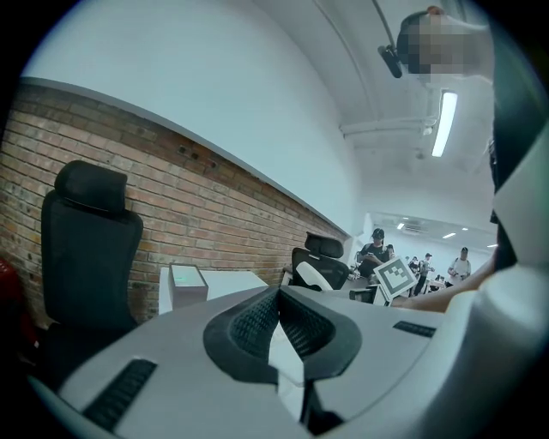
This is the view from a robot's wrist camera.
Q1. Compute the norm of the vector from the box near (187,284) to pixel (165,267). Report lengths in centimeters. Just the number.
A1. 35

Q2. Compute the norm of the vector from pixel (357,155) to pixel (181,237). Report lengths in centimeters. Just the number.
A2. 331

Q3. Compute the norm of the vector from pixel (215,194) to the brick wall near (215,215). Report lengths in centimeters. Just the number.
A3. 13

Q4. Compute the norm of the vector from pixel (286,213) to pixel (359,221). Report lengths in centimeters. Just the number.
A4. 243

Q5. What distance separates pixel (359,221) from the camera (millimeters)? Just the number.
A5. 2753

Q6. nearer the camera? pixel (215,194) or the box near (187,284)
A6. box near (187,284)

